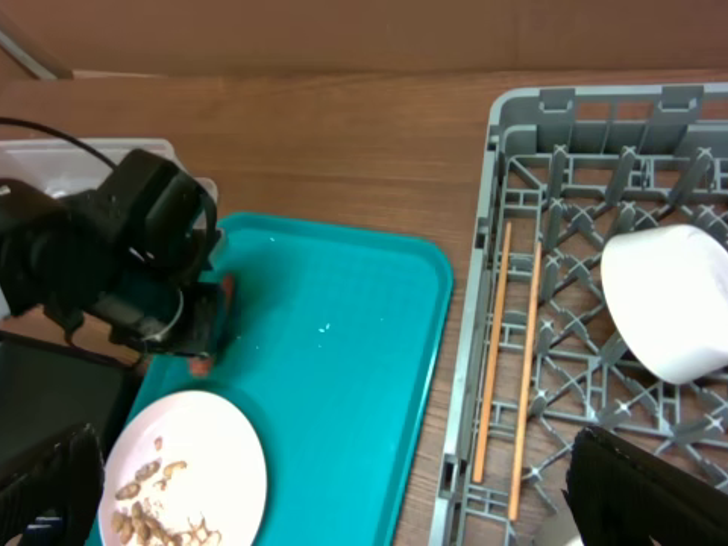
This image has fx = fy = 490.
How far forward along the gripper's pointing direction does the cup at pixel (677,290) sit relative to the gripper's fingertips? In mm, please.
221 mm more.
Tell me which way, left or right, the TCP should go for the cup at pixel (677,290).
Right, as far as I can tell.
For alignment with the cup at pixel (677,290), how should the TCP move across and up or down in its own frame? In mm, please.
Move 228 mm to the right and 76 mm down.
